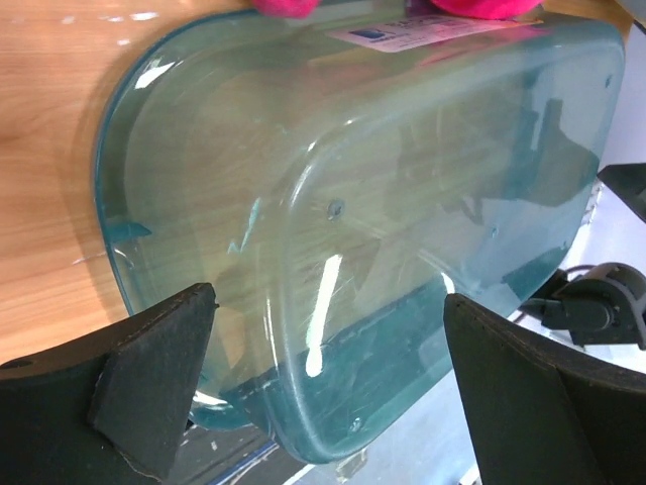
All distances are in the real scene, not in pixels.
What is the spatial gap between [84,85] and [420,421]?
0.48 meters

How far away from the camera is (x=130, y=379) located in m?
0.09

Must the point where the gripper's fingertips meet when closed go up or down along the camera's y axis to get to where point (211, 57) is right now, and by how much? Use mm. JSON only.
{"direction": "up", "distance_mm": 98}

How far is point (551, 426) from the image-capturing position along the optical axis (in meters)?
0.07

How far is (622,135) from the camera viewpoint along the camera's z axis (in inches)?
23.63

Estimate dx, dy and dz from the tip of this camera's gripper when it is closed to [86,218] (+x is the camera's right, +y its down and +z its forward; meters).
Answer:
(-0.101, -0.030, 0.015)

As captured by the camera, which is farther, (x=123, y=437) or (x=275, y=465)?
(x=275, y=465)

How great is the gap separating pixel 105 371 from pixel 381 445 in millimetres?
415

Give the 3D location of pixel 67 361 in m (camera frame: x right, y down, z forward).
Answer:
(-0.050, 0.022, 0.074)

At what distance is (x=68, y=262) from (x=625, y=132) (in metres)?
0.73

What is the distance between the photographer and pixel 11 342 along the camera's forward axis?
0.16 m

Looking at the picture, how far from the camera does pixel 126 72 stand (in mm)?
155

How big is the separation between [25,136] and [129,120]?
1.41 inches

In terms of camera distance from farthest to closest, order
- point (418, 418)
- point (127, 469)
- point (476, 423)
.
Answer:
1. point (418, 418)
2. point (476, 423)
3. point (127, 469)

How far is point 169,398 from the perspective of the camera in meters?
0.11

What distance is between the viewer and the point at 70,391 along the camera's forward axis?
68 mm

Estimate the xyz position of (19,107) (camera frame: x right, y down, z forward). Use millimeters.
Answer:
(-110, -49, 138)

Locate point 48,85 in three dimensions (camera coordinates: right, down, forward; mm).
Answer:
(-102, -58, 141)

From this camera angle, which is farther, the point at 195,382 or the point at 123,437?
the point at 195,382

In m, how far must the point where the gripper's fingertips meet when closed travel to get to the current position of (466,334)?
0.05

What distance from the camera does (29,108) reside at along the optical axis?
0.14m

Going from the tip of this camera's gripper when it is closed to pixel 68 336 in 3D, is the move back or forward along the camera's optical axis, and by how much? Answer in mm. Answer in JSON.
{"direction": "forward", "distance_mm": 27}

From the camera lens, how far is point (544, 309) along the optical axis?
40.7 cm

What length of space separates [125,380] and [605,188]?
2.523ft

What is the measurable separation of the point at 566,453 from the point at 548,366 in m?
0.02

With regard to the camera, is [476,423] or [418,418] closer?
[476,423]

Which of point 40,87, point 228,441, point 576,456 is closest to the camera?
point 576,456
